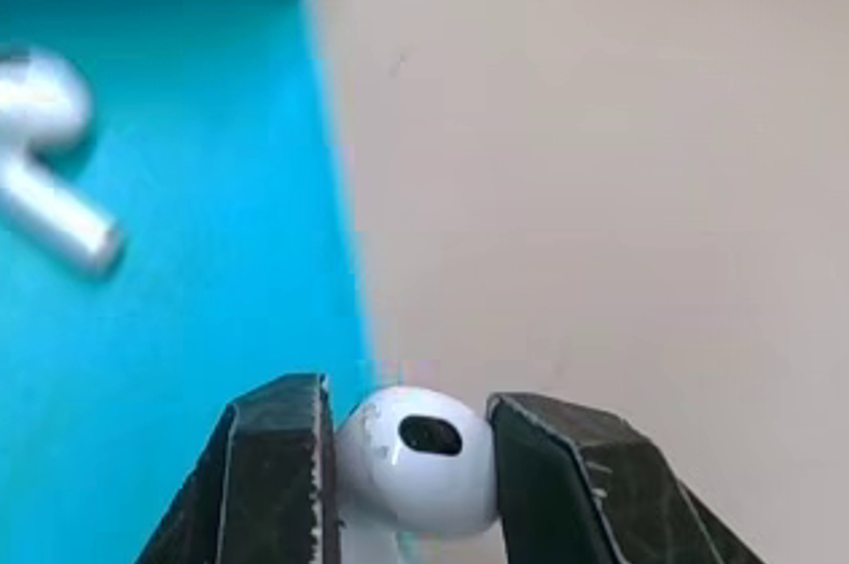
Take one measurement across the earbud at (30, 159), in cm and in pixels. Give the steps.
True size ≈ 2.8 cm
Edges: (6, 46), (49, 246)
Size in pixels = sqrt((49 - 6)^2 + (246 - 46)^2) = 205 px
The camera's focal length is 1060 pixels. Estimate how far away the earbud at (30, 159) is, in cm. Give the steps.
Depth = focal length * true size / size in pixels = 1060 * 2.8 / 205 = 14.5 cm
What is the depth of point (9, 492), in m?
0.140
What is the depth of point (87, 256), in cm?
14.3
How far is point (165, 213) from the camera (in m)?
0.150
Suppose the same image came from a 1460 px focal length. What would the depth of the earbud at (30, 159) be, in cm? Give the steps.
Depth = focal length * true size / size in pixels = 1460 * 2.8 / 205 = 19.9 cm
